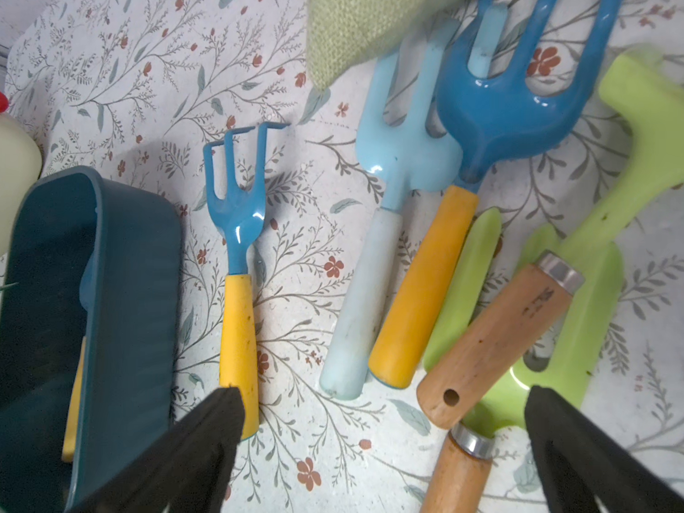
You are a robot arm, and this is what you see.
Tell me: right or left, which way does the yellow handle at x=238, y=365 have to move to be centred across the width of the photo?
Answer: right
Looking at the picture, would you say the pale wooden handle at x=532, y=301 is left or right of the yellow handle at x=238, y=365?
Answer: right
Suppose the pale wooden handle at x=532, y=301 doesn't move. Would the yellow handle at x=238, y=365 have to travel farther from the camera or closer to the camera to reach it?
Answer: closer
